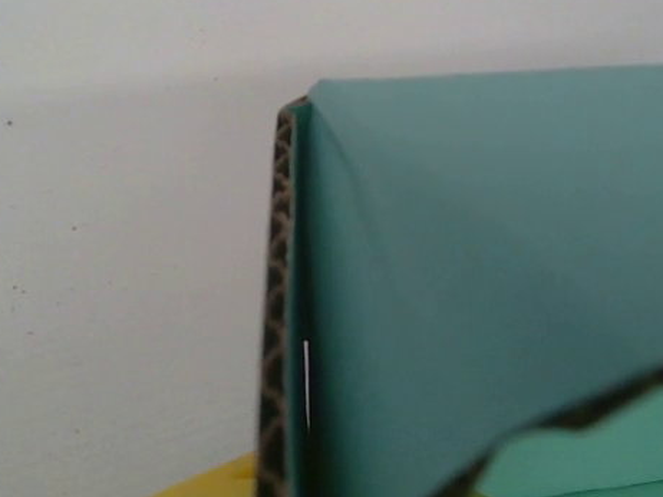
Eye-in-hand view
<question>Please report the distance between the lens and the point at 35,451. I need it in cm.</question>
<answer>Approx. 15.5 cm.</answer>
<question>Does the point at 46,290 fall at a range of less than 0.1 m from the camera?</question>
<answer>Nope.</answer>
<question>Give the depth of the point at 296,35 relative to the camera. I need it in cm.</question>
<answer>Approx. 24.9 cm.</answer>
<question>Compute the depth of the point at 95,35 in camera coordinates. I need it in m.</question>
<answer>Approx. 0.222 m.</answer>
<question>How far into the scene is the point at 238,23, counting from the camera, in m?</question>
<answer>Approx. 0.243 m.</answer>
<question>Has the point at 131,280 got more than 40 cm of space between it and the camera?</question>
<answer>Nope.</answer>
